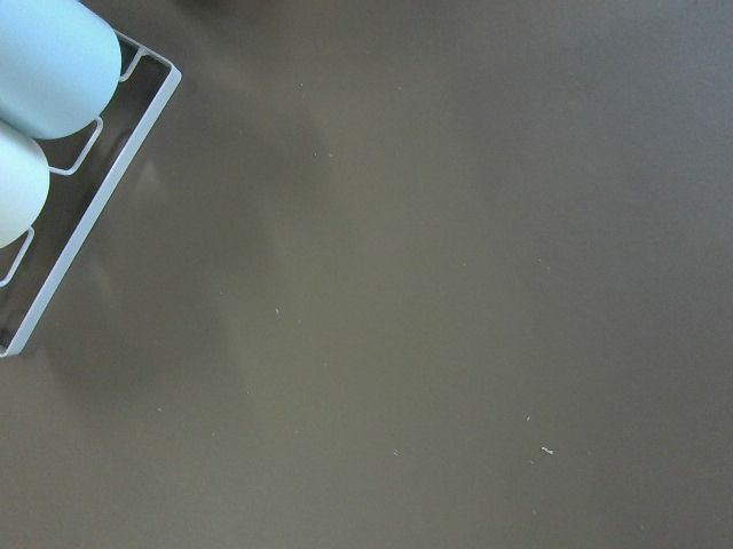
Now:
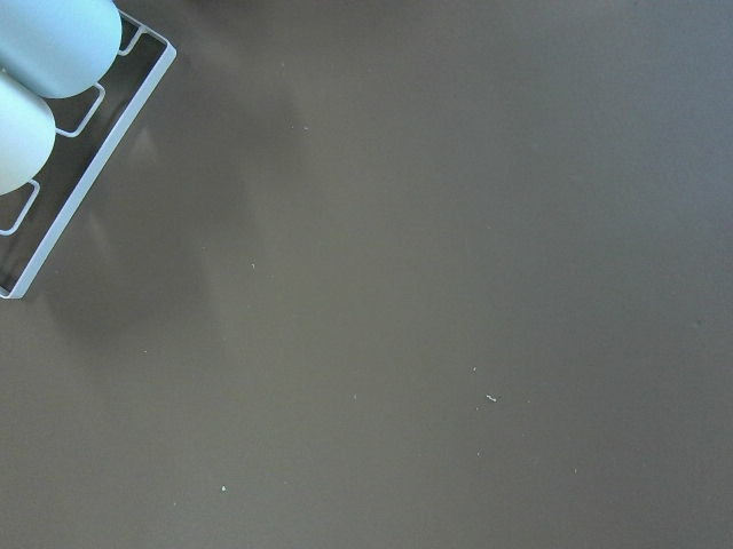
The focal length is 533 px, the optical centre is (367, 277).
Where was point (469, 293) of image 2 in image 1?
[517, 333]
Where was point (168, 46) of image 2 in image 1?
[172, 68]
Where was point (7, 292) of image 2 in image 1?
[4, 348]
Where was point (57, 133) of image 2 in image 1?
[51, 172]
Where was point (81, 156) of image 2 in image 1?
[80, 195]
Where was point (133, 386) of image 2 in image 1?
[147, 448]
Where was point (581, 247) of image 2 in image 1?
[640, 278]
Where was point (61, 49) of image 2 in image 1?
[53, 83]
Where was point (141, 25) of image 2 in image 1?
[140, 47]
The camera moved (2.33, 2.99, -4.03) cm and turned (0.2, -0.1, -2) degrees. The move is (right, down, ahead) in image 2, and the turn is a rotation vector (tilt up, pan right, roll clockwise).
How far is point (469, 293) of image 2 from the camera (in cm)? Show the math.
Same point in image 1: (517, 333)
Lens distortion: small
Without the rotation = (517, 333) rotated by (-0.2, 0.1, 2) degrees = (516, 340)
Disparity in x = 516 − 469 = 47 px
Pixels from centre = 516 − 367 = 149 px
Depth = (focal length × move right − pixels from centre × move ahead) / disparity = (533 × 2.33 − 149 × (-4.03)) / 47 = (1241.89 − (-600.47)) / 47 = 1842.36 / 47 = 39.2 cm
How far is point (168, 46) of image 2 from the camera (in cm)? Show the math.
Same point in image 1: (172, 68)
Lens distortion: small
Without the rotation = (172, 68) rotated by (-0.2, 0.1, 2) degrees = (181, 64)
Disparity in y = 64 − 46 = 18 px
Pixels from centre = 64 − 277 = -213 px
Depth = (focal length × move down − pixels from centre × move ahead) / disparity = (533 × 2.99 − (-213) × (-4.03)) / 18 = (1593.67 − 858.39) / 18 = 735.28 / 18 = 40.8 cm
